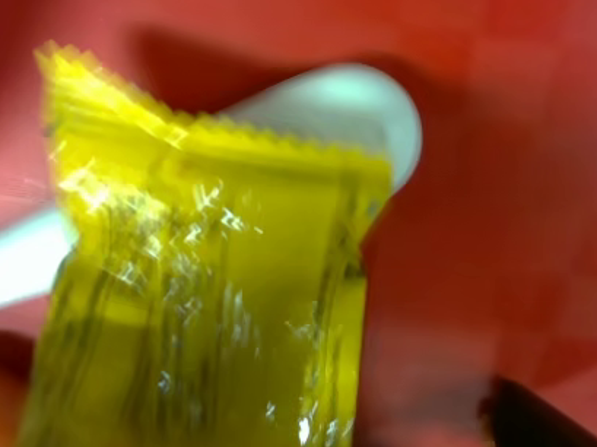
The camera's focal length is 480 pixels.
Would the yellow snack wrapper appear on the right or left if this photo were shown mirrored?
Right.
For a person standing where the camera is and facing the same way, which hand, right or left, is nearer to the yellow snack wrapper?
Left.
